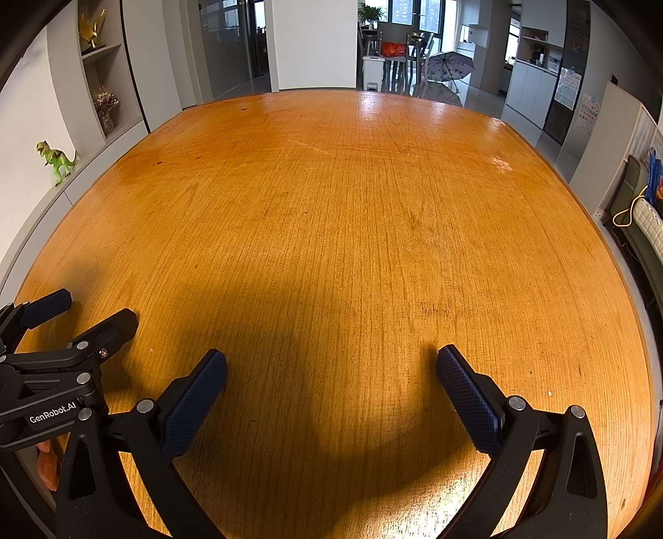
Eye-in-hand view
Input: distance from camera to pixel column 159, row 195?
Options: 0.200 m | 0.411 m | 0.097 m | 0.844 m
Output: 0.200 m
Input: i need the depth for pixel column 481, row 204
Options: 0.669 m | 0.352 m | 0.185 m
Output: 0.185 m
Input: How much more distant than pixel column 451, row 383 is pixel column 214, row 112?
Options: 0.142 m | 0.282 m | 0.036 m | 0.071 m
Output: 0.282 m
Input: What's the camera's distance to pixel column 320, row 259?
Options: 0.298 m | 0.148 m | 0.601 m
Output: 0.148 m
